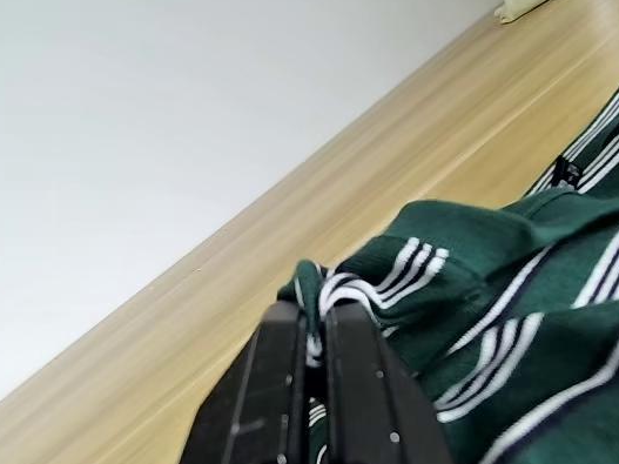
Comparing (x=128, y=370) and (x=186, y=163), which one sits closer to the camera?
(x=128, y=370)

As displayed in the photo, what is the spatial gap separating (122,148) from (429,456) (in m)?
0.56

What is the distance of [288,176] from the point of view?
2.007ft

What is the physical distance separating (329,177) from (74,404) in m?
0.41

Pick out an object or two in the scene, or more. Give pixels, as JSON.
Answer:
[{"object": "striped cloth", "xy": [540, 344]}]

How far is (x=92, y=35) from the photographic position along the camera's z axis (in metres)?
0.48

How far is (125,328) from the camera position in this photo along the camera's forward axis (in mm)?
493

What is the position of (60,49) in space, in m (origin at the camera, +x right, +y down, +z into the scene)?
(-0.315, -0.229, 0.468)

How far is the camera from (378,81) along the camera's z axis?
2.118 feet

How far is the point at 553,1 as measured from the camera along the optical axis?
575 mm

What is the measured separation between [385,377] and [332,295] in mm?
28

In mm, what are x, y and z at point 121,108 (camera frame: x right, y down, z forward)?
(-257, -168, 503)

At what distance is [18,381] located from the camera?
1.639ft

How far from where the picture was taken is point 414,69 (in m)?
0.67

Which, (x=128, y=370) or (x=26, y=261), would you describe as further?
(x=26, y=261)

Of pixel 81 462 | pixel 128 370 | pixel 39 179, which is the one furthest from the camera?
pixel 39 179

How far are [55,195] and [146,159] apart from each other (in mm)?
126

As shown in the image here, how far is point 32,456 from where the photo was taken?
0.32 m
